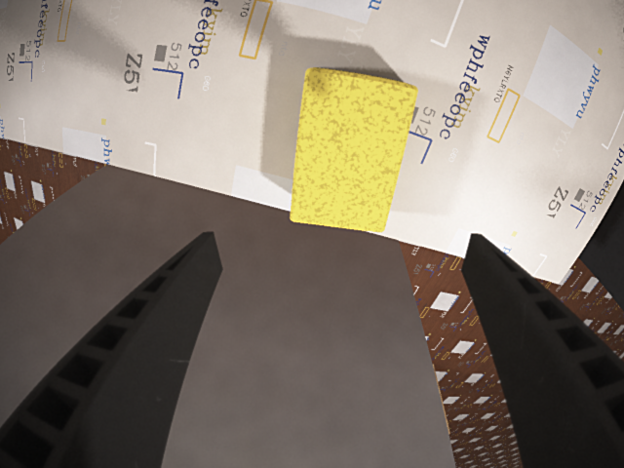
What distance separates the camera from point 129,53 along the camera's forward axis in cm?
17.1

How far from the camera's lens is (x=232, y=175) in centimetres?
21.8

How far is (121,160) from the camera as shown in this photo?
21.6 cm

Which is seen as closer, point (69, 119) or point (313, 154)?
point (313, 154)

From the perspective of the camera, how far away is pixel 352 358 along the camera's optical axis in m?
0.468

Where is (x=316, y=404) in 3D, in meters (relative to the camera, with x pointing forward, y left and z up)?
(0.385, -0.001, -0.238)

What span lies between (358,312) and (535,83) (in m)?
0.486

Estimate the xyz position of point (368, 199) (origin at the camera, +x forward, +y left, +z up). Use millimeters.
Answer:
(182, -34, 21)

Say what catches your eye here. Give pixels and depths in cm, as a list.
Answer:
- sponge [349,148]: 16.6 cm

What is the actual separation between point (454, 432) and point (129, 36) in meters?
2.624

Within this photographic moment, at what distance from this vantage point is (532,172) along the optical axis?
0.633 ft

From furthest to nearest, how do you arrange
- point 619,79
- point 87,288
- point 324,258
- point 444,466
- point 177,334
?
point 324,258 > point 87,288 > point 444,466 > point 619,79 > point 177,334

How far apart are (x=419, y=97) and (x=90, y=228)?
0.666 meters

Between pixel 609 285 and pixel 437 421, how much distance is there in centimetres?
34.8

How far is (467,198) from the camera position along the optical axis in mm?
211

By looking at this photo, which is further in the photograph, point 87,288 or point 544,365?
point 87,288

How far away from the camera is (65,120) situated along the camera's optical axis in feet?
0.650

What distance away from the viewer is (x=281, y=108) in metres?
0.190
